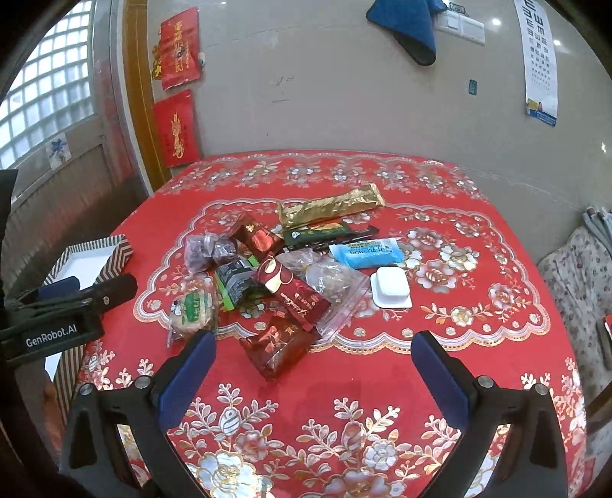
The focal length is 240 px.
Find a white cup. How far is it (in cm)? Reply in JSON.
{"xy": [390, 285], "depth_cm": 24.1}
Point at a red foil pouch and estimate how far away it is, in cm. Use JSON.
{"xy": [277, 344], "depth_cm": 17.7}
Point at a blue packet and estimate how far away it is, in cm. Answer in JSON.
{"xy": [365, 251], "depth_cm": 27.4}
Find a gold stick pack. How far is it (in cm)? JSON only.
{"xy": [330, 207], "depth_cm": 34.8}
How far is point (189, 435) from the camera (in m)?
0.143
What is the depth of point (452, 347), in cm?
19.7
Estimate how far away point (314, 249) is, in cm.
30.2
